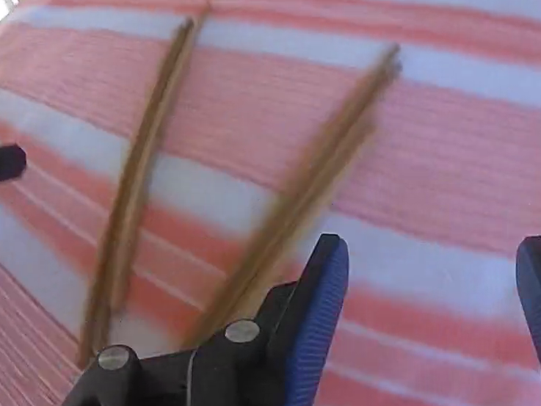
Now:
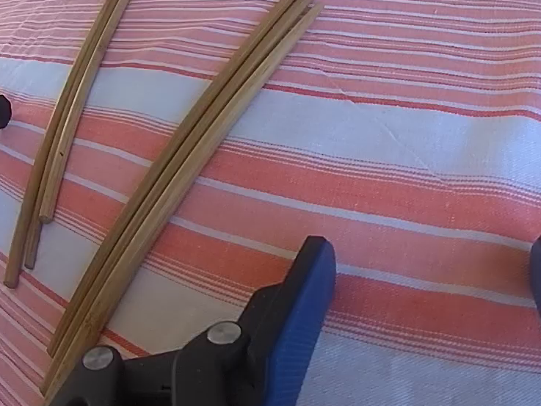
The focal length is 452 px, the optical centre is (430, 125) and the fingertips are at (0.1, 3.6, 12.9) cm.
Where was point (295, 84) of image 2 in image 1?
[358, 208]
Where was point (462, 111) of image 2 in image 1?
[509, 253]
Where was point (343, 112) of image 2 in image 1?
[403, 245]
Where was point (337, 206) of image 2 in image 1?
[399, 337]
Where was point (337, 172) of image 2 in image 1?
[399, 307]
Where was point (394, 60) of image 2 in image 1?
[450, 190]
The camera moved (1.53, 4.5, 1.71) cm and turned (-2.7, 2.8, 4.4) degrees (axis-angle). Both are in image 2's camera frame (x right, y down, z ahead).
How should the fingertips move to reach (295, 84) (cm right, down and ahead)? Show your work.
In image 1: (358, 208)
Lens distortion: small
Corrected for the turn = (358, 208) rotated by (2.7, -2.8, -4.4) degrees = (342, 193)
Disparity in y = 193 − 84 = 109 px
Pixels from centre = 193 − 125 = 68 px
Depth = (focal length × move down − pixels from centre × move ahead) ÷ disparity = (452 × 4.5 − 68 × 1.71) ÷ 109 = (2034 − 116.28) ÷ 109 = 1917.72 ÷ 109 = 17.6 cm
Right of the camera ≈ -5.4 cm
Down from the camera ≈ -1.7 cm
Offset = (right, down, depth) − fingertips = (-5.4, -1.7, 17.6) − (0.1, 3.6, 12.9) = (-5.5, -5.3, 4.7) cm
Would the fingertips close on that exact spot? no
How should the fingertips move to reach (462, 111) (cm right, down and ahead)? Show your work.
In image 1: (509, 253)
Lens distortion: small
Corrected for the turn = (509, 253) rotated by (2.7, -2.8, -4.4) degrees = (494, 224)
Disparity in y = 224 − 111 = 113 px
Pixels from centre = 224 − 125 = 99 px
Depth = (focal length × move down − pixels from centre × move ahead) ÷ disparity = (452 × 4.5 − 99 × 1.71) ÷ 113 = (2034 − 169.29) ÷ 113 = 1864.71 ÷ 113 = 16.5 cm
Right of the camera = (x − centre x) × depth ÷ focal length = (462 − 430) × 16.5 ÷ 452 = 1.2 cm
Down from the camera = (y − centre y) × depth ÷ focal length = (111 − 125) × 16.5 ÷ 452 = -0.5 cm
Offset = (right, down, depth) − fingertips = (1.2, -0.5, 16.5) − (0.1, 3.6, 12.9) = (1.1, -4.1, 3.6) cm
Would the fingertips close on that exact spot? no
